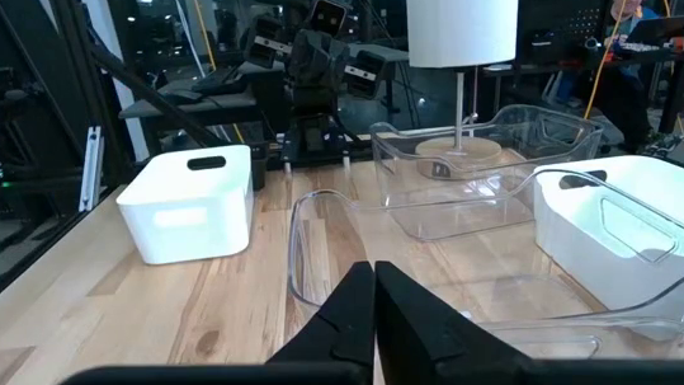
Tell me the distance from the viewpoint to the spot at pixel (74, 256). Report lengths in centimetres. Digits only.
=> 51
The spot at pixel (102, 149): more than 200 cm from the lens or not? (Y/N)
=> N
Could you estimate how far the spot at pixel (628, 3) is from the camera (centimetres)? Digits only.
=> 231
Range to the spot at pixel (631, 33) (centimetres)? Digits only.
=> 247
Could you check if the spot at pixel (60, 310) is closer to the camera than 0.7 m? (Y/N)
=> Y
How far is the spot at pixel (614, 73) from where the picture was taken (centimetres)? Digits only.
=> 259
